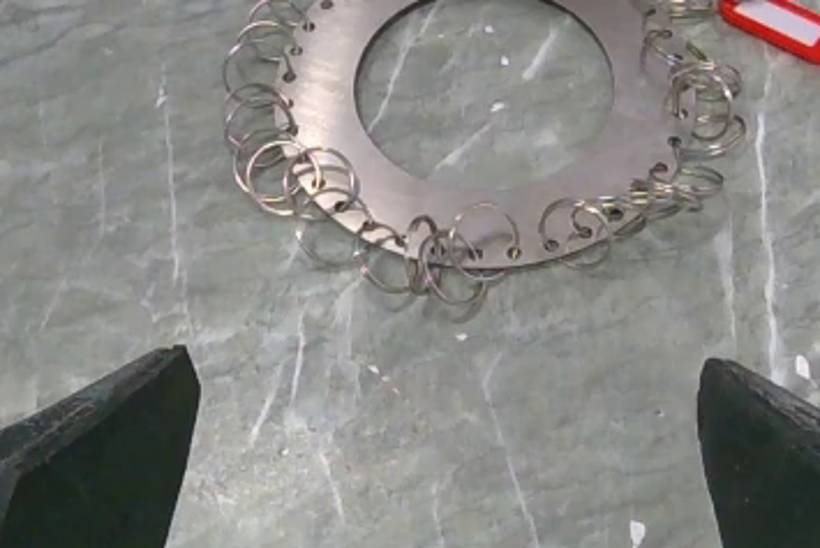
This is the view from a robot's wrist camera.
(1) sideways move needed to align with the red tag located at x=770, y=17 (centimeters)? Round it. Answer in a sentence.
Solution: To be in line with the red tag located at x=770, y=17, the fingertips should slide 11cm to the right.
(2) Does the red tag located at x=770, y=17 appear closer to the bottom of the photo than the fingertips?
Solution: No.
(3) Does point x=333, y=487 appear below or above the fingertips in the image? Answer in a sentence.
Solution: In the image, point x=333, y=487 is below the fingertips.
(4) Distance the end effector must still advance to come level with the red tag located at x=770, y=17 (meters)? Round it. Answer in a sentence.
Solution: Only counting the approach direction, the red tag located at x=770, y=17 is forward of the fingertip plane by 0.19m.
